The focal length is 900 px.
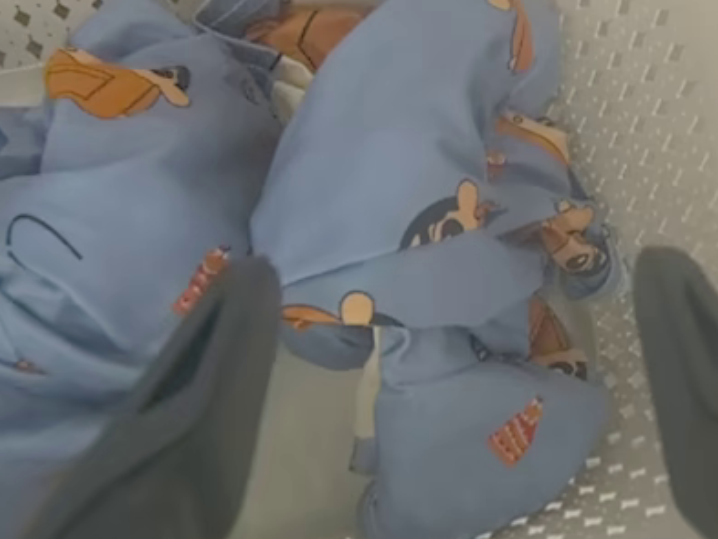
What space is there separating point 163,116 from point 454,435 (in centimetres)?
11.6

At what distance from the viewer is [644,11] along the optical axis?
0.28 metres

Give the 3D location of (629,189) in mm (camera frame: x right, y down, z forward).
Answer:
(99, -28, 326)

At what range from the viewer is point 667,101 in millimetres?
294

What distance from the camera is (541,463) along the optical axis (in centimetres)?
25.9

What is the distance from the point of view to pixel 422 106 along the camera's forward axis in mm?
236

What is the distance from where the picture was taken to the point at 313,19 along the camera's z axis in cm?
29.9

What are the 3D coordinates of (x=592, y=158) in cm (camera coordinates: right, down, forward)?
(8.9, -4.2, 33.9)

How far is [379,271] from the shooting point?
22.8 centimetres

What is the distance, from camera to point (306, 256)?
0.23 m

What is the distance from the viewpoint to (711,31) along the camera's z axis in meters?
0.26

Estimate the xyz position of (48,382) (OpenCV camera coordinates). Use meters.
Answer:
(-0.071, 0.025, 0.228)

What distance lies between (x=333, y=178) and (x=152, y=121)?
53 millimetres

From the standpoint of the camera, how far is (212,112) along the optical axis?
0.25 m
